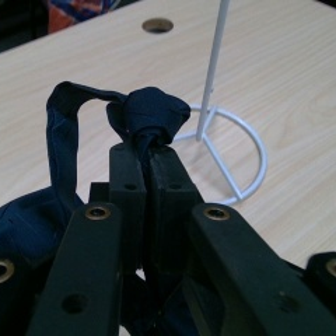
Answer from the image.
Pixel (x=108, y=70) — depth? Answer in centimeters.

The camera is 40.8 cm from pixel (x=108, y=70).

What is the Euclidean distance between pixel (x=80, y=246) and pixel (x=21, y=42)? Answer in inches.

Around 71.8 in, point to point.

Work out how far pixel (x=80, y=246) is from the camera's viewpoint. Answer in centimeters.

About 6.2 cm from the camera.

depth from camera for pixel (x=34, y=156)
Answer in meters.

It's roughly 0.312 m from the lens.

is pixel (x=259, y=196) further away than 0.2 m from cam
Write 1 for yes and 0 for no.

1

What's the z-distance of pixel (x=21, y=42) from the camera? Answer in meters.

1.553 m.

